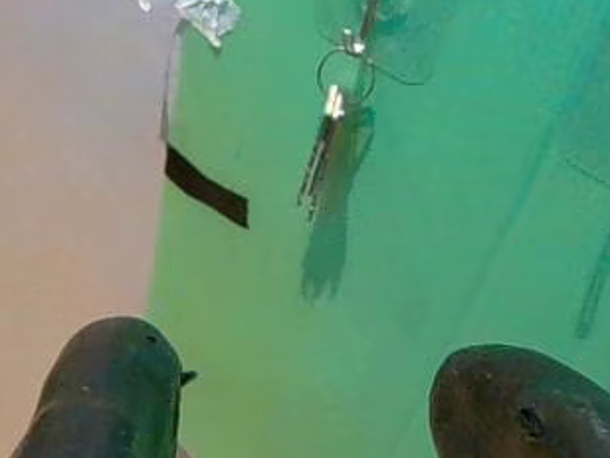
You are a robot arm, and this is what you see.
Query: What's the distance to the small key at (323, 149) from the camera position in cm?
Result: Looks like 29.7 centimeters.
Query: If I drew a straight line from pixel (304, 334) to the small key at (323, 149), how long would it be in cm?
Result: approx 9.0 centimeters
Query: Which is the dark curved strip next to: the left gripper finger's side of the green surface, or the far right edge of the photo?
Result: The left side
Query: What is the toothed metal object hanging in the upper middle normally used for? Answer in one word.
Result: Unlocking
Query: What is the Euclidean distance between pixel (351, 181) and pixel (276, 270) in cm?
Result: It's about 6.6 centimeters.
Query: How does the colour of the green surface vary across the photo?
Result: It shifts from a yellowish green at the lower left to a bluer green towards the right.
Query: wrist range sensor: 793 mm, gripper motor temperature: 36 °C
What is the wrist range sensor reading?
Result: 793 mm
Query: What distance is there between pixel (484, 421) and pixel (555, 173) in cm?
Result: Best guess: 16.7 centimeters.
